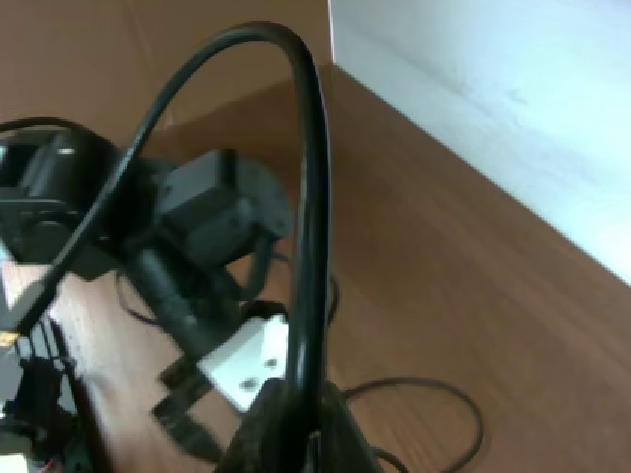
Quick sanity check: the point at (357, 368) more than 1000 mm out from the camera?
Nope.
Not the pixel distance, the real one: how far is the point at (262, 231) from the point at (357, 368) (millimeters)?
About 402 mm.
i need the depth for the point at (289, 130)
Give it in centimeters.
About 101.4 cm.
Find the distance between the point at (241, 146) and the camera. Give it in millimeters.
About 989 mm.
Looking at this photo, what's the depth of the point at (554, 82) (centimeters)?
About 67.5 cm.
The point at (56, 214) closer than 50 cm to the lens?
Yep.
